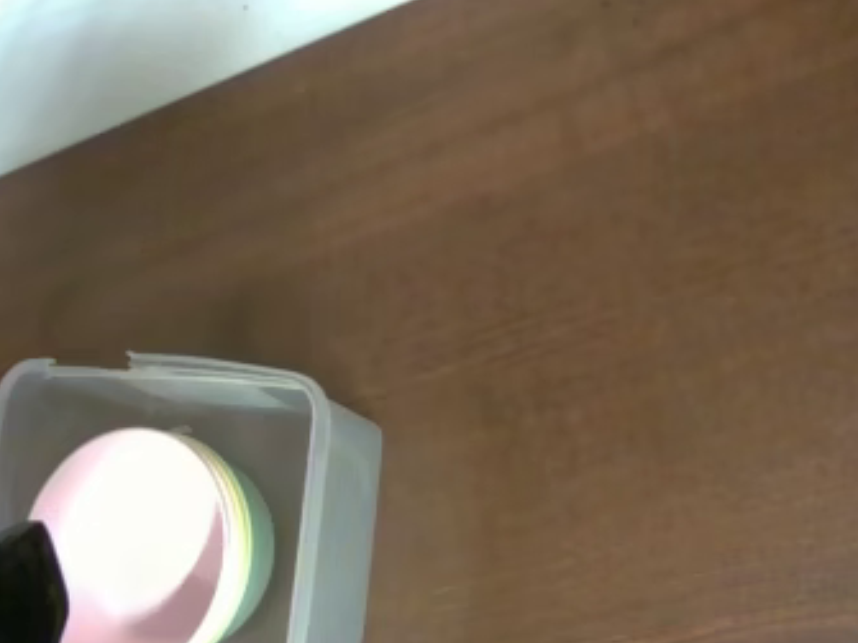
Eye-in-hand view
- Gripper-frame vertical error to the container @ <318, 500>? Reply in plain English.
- You'd move 6.9 in down.
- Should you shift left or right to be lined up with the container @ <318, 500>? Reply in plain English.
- Left.
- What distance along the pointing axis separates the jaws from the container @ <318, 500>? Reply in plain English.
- It's 8.5 in.
